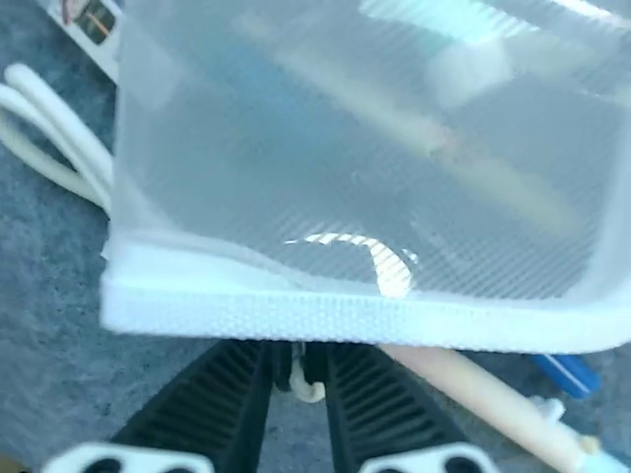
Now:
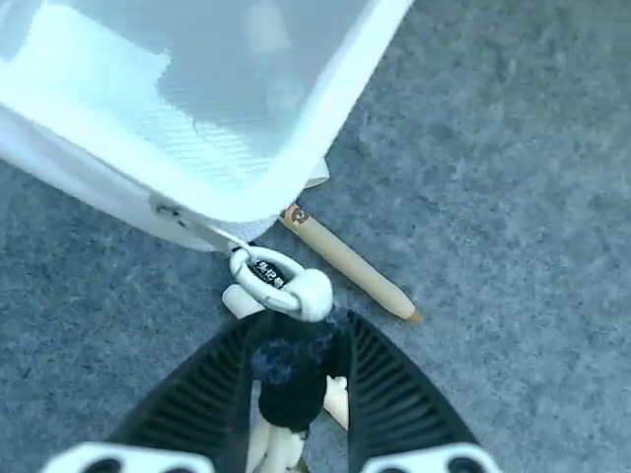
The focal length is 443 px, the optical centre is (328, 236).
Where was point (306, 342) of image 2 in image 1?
moved
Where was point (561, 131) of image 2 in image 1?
out of view
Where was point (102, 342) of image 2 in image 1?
hidden
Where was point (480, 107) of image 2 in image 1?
out of view
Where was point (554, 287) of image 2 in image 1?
out of view
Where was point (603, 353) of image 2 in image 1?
out of view
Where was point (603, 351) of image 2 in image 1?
out of view
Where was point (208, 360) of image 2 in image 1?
on the gripper
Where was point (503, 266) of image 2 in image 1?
out of view
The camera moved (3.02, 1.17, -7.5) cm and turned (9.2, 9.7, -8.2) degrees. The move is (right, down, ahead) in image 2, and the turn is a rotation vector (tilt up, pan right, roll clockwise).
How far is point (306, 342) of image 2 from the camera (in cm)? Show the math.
In image 1: it moved, so can't triangulate
Depth by eye ≈ 11.2 cm
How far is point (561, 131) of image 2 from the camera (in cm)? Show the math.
In image 1: out of view, so can't triangulate
Depth by eye ≈ 20.7 cm
